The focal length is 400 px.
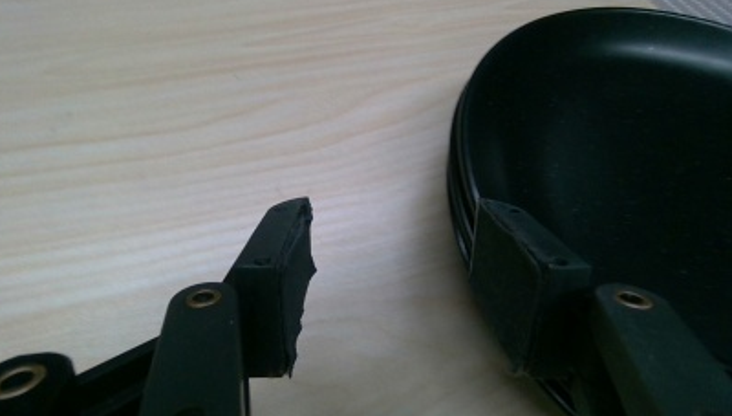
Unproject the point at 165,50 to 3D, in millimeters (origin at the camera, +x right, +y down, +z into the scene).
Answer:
(-112, -88, 220)

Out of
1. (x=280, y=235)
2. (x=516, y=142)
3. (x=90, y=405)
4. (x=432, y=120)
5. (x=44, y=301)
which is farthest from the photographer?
(x=432, y=120)

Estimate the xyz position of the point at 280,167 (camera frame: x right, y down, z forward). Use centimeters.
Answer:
(-4.0, -1.9, 18.6)

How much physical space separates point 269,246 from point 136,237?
0.11 metres

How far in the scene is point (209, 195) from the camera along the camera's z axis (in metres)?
0.17

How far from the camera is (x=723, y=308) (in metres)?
0.15

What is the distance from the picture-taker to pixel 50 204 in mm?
163

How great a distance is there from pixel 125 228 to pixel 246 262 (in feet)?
0.38

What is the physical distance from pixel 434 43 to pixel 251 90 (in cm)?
11.7

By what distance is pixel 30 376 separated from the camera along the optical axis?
0.180ft

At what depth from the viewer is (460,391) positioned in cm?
14.1

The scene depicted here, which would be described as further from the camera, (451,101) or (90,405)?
(451,101)

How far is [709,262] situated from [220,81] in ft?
0.80

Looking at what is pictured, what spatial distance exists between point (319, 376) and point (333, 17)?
0.699 feet

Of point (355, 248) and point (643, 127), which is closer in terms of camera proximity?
point (355, 248)

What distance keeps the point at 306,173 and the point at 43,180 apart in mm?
113

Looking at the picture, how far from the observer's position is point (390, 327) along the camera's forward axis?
0.15 metres

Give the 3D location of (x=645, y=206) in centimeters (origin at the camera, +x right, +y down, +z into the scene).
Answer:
(12.5, -0.1, 17.9)

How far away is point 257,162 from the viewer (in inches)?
7.32

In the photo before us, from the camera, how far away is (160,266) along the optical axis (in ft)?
0.51

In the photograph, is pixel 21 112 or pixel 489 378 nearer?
pixel 489 378

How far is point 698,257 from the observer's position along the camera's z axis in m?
0.17

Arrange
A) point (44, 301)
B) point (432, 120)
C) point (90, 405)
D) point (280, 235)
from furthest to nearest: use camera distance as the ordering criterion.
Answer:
1. point (432, 120)
2. point (44, 301)
3. point (280, 235)
4. point (90, 405)
